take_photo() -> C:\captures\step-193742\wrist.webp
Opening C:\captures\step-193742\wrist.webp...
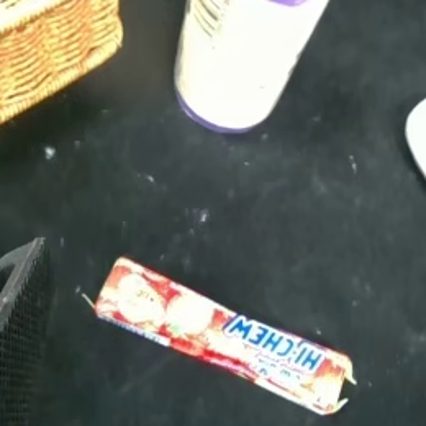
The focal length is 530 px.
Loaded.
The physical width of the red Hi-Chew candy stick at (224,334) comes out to 0.026 meters.
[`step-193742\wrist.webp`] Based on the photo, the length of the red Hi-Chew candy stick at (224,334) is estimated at 0.125 meters.
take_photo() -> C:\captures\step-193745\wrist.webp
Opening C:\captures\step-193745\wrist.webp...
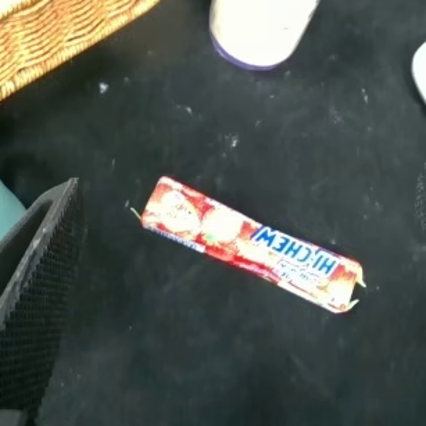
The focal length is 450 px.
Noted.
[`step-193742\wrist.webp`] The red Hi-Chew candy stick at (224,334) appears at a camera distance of 0.252 meters.
